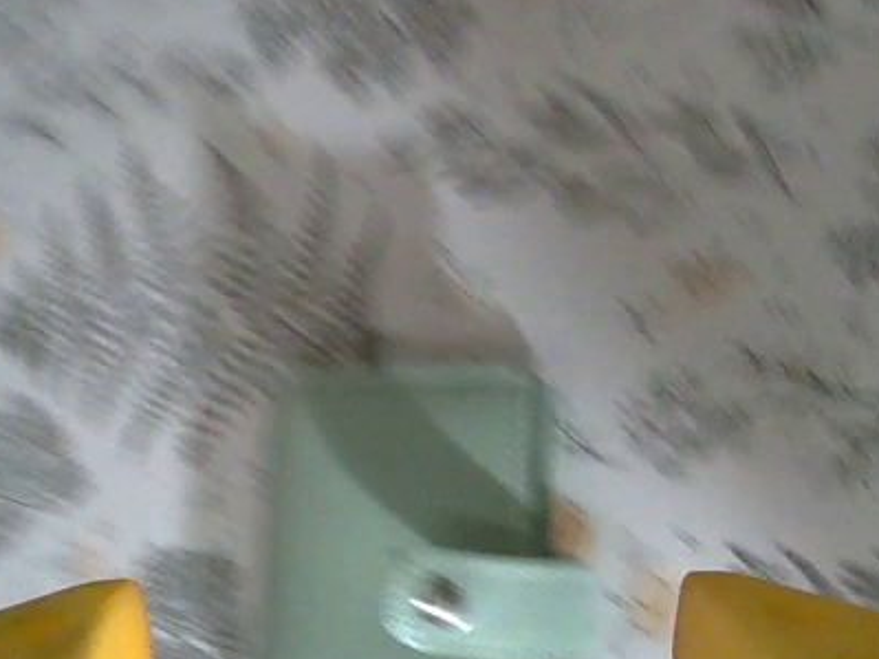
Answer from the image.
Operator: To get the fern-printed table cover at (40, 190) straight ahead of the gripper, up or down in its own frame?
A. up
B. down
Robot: B
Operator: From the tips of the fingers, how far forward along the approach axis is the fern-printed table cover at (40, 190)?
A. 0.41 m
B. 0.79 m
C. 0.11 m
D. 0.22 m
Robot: D
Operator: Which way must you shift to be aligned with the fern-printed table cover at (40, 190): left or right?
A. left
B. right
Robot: A
